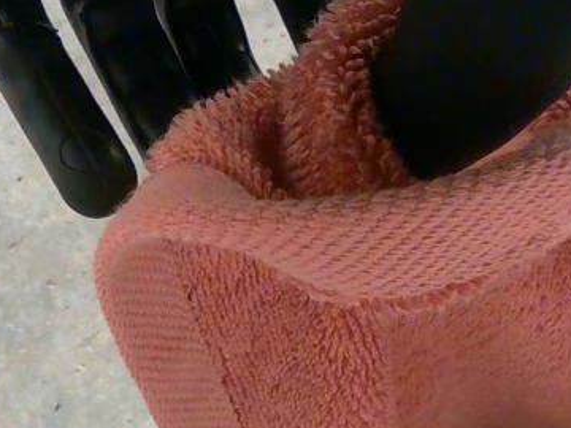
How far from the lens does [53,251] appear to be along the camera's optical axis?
0.615 metres

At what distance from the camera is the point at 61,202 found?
0.623 m

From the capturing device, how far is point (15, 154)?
612 mm

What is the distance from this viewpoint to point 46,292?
1.997 ft

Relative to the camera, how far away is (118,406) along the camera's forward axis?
62.2 centimetres

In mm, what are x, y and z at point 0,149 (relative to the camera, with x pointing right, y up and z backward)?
(-284, 64, -608)

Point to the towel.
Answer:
(389, 341)

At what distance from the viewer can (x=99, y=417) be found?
61.4cm

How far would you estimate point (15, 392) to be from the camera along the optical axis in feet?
1.929

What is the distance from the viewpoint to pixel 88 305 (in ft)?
2.038
